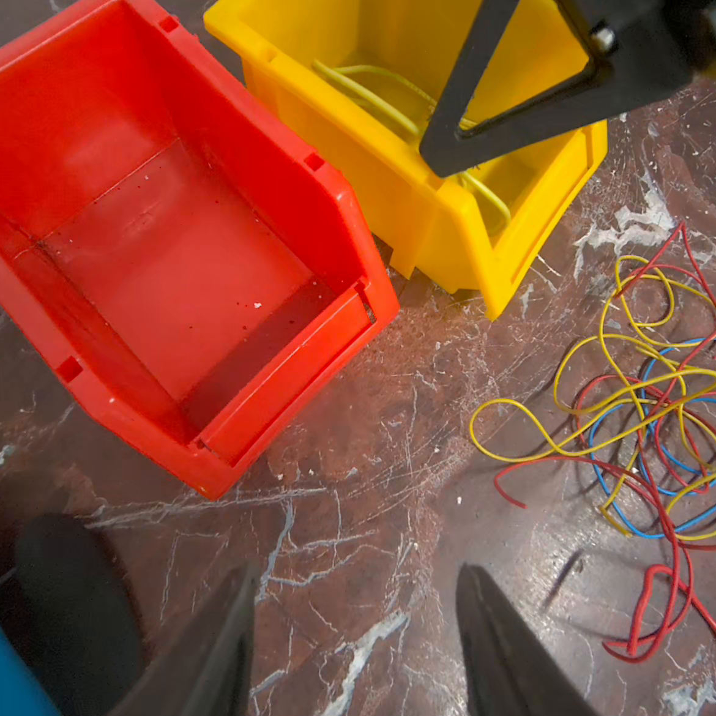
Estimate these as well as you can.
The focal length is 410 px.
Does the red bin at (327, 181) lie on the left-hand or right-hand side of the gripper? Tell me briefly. Looks like left.
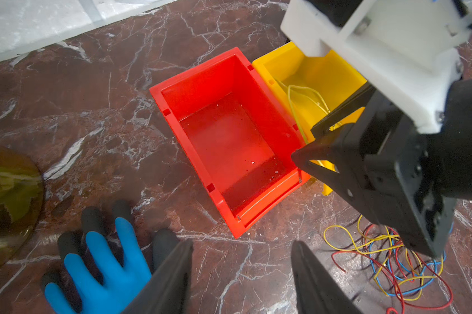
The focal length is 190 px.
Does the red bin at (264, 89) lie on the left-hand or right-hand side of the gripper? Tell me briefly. Looks like right.
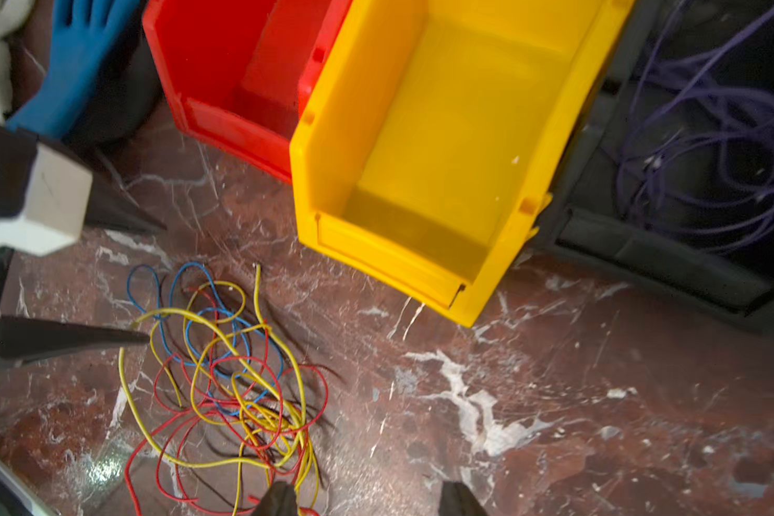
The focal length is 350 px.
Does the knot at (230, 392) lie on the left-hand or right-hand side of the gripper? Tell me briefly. Looks like left.
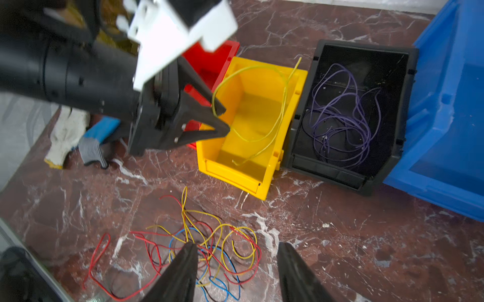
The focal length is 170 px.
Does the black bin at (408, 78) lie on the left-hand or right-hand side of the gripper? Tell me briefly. Looks like right.
